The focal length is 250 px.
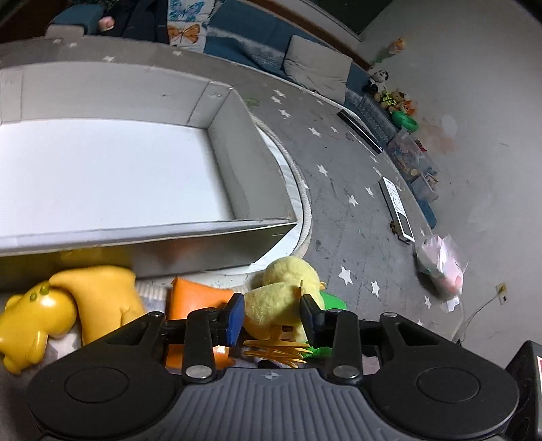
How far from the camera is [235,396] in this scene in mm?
52

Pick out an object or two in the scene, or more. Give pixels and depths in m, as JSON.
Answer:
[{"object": "yellow plush chick", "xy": [280, 301], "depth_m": 0.159}, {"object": "yellow bean bag", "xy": [101, 299], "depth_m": 0.112}, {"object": "grey cardboard box", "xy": [236, 152], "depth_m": 0.250}, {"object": "black bar", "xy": [360, 130], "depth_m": 0.627}, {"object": "orange bean bag", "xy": [196, 299], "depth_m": 0.169}, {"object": "pink bag", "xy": [440, 267], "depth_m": 0.378}]

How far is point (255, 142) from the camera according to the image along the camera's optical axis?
22.8 cm

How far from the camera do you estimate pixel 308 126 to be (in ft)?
1.529

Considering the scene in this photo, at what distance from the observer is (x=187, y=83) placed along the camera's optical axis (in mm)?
224

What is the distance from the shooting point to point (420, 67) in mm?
1711

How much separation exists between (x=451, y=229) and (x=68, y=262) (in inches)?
89.63

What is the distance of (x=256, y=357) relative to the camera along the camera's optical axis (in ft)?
0.534

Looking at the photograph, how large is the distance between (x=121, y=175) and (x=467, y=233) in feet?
7.280

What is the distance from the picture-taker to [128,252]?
0.400 ft

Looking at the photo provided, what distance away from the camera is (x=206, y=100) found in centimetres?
25.2

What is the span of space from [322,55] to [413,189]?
1278 mm

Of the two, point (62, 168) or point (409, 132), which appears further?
point (409, 132)

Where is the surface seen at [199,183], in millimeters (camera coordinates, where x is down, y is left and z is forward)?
(-56, 74, 244)

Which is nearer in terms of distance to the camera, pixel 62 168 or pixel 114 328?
pixel 114 328

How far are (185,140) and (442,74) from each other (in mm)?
2528

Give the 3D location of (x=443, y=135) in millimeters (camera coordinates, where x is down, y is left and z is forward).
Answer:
(-893, -1484, 1684)
